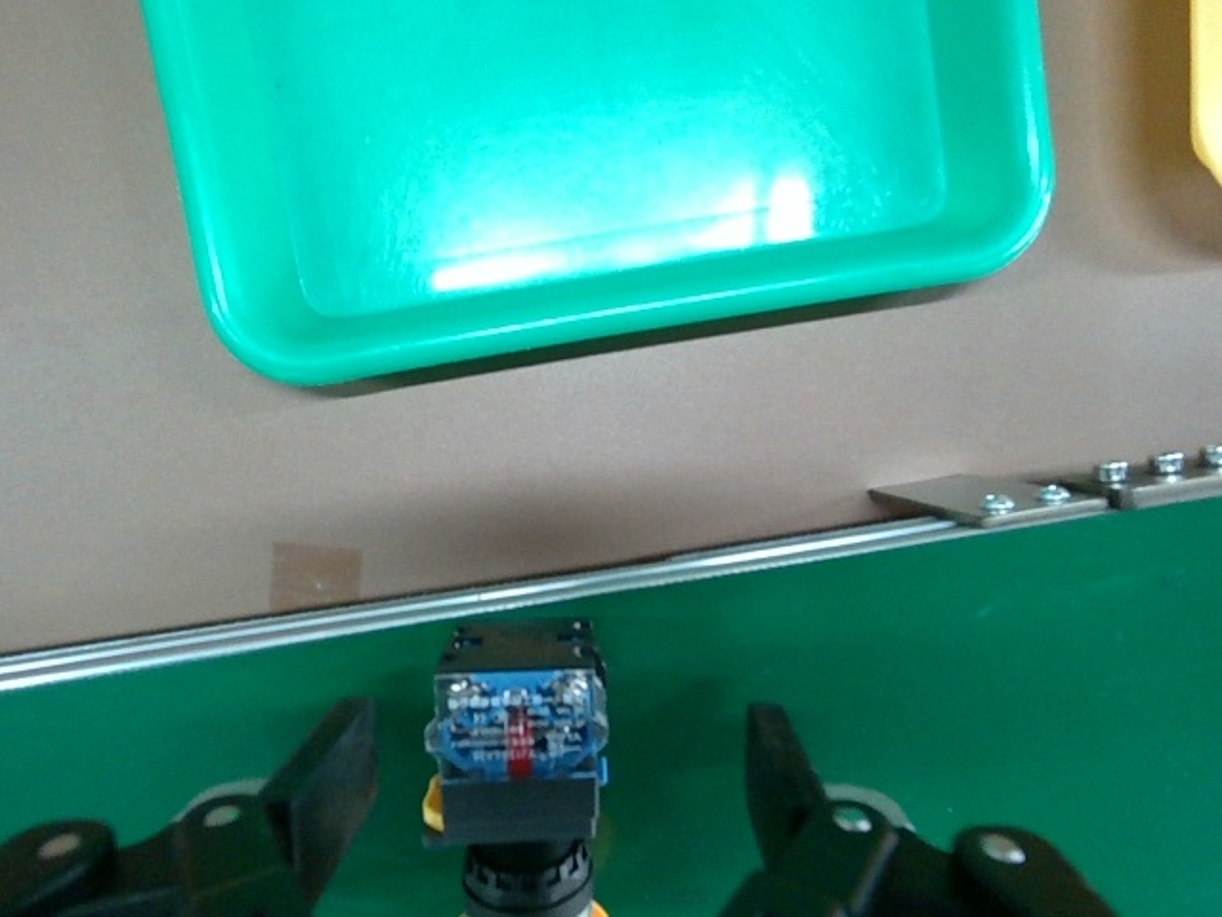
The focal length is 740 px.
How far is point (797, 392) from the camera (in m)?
0.245
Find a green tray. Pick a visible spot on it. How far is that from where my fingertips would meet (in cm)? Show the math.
Where the fingertips would meet: pixel (567, 730), depth: about 16.4 cm
Green tray: pixel (426, 182), depth: about 23.5 cm
Forward = object depth - fingertip depth = 23.5 - 16.4 = 7.1 cm
Right of the fingertips: about -5.0 cm
Down from the fingertips: about -14.9 cm
Straight-line distance = sqrt(forward^2 + right^2 + down^2) = sqrt(7.1^2 + (-5.0)^2 + (-14.9)^2) = 17.2 cm
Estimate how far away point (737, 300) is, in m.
0.217
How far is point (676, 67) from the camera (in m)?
0.234
